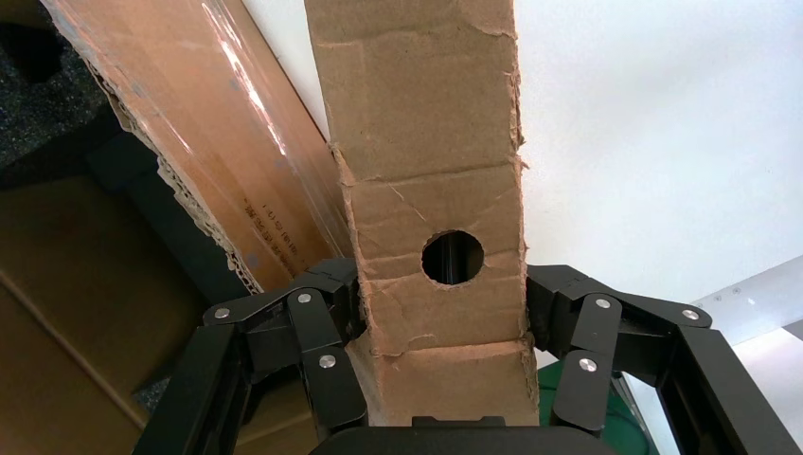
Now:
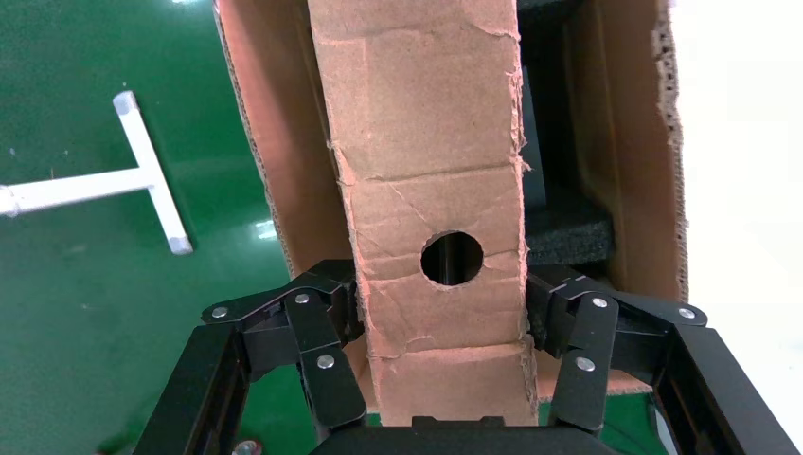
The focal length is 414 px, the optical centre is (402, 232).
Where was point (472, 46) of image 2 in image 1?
moved
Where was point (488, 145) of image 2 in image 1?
moved
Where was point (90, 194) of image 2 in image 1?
out of view
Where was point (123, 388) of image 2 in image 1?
out of view
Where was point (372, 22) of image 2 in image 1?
moved
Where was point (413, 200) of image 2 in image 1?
moved
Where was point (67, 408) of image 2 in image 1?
out of view
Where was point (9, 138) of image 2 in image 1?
out of view
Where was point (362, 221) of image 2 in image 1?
moved
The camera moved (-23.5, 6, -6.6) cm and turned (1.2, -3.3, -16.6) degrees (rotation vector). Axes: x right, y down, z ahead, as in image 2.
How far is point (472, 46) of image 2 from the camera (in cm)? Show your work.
Same point in image 1: it moved, so can't triangulate
Estimated depth ~ 10.9 cm
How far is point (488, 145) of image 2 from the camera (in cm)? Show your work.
Same point in image 1: it moved, so can't triangulate
Estimated depth ~ 11.4 cm
